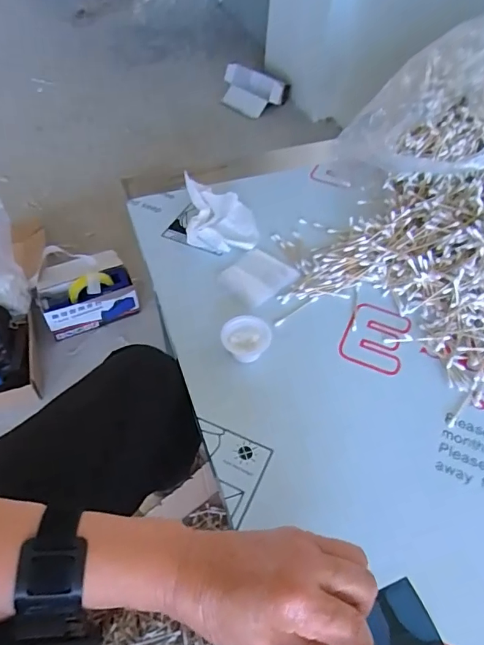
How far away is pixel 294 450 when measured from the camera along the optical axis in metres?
0.498

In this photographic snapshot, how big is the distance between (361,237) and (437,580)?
401 mm

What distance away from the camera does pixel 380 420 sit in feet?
1.608

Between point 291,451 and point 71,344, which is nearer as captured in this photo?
point 291,451

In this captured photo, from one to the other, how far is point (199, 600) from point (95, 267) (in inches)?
36.13

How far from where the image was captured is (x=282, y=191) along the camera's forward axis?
74.5 cm

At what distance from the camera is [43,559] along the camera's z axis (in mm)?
257

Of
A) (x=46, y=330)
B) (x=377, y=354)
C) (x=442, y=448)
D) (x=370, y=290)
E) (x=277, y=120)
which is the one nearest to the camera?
(x=442, y=448)

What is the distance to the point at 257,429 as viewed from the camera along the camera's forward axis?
51.7 centimetres

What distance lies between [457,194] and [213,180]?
36.1 cm

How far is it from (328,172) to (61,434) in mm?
558

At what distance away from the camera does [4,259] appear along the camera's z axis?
3.320 ft

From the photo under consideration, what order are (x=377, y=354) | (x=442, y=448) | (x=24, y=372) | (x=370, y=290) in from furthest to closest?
(x=24, y=372) > (x=370, y=290) > (x=377, y=354) > (x=442, y=448)

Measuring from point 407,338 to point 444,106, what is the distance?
33.5 centimetres

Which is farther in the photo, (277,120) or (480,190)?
(277,120)

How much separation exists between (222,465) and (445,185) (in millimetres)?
459

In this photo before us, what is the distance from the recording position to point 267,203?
73.8cm

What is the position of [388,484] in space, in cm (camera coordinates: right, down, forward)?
(14.2, 15.8, 45.3)

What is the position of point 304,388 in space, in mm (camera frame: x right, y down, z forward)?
(70, 74, 520)

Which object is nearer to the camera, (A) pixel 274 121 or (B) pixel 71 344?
(B) pixel 71 344

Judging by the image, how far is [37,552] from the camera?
0.846ft

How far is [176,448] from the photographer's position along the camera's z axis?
0.516m

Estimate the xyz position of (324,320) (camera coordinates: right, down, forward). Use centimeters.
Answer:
(9.8, -0.2, 55.4)
